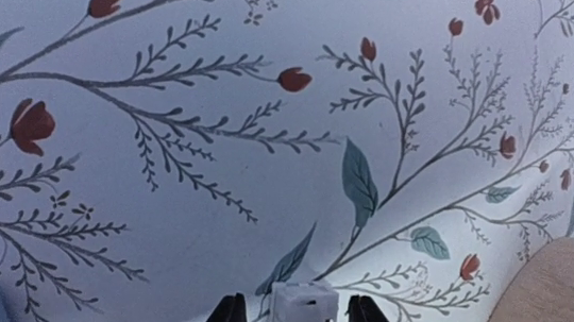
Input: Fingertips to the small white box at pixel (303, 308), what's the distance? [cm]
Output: 0.2 centimeters
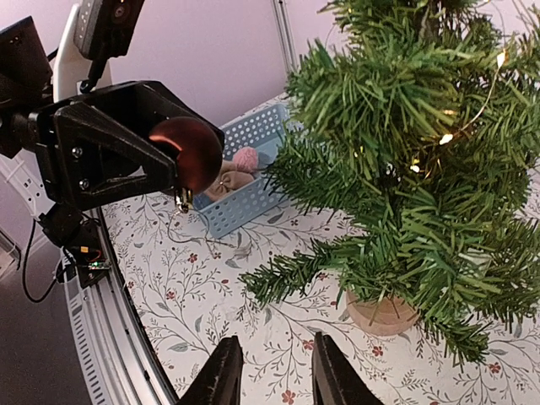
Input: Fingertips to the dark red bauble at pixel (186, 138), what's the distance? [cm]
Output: 10.8 centimeters
